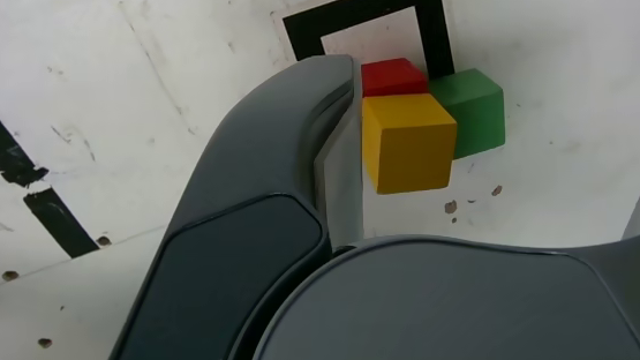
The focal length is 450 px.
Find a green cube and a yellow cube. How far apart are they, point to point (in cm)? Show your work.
Green cube: at (467, 94), depth: about 27.5 cm
Yellow cube: at (408, 139), depth: about 22.3 cm
Offset in the image plane: about 5.0 cm
Depth offset = 27.5 - 22.3 = 5.2 cm
Straight-line distance = sqrt(offset in the image plane^2 + depth offset^2) = sqrt(5.0^2 + 5.2^2) = 7.2 cm
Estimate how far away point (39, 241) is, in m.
0.29
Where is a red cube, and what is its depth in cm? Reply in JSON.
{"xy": [396, 76], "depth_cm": 26.3}
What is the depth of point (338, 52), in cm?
28.0
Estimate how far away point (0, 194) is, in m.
0.28
